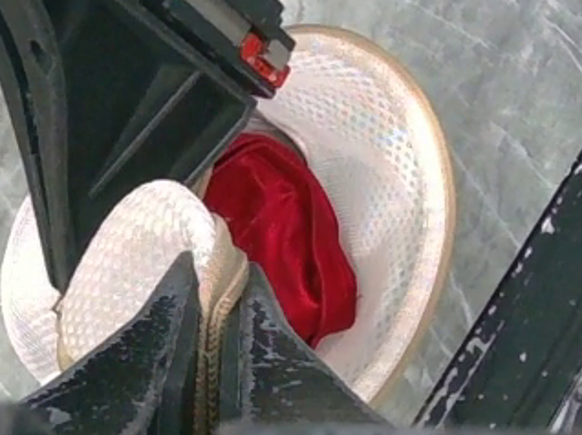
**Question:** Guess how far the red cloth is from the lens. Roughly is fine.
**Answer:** Approximately 36 centimetres.

